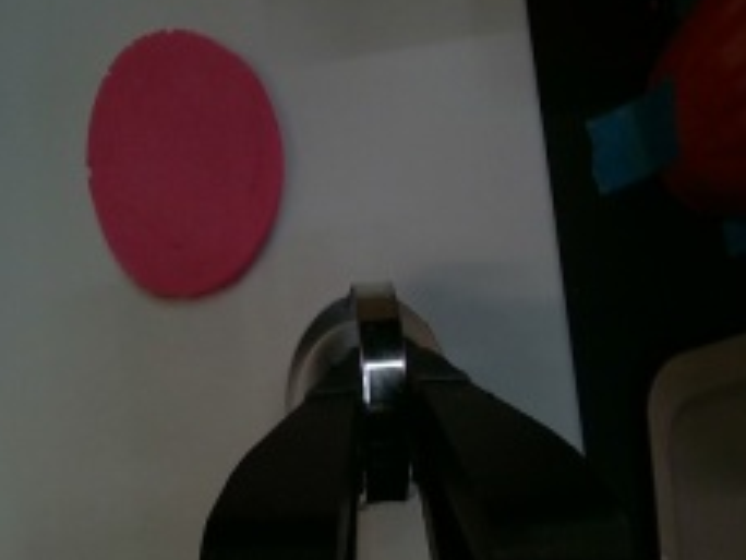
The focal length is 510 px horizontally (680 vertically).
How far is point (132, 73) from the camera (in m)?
0.207
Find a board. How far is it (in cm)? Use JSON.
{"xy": [394, 126], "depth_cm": 21.3}
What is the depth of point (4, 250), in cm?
21.2
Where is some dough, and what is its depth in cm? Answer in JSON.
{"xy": [191, 165], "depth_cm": 20.6}
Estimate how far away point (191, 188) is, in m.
0.206
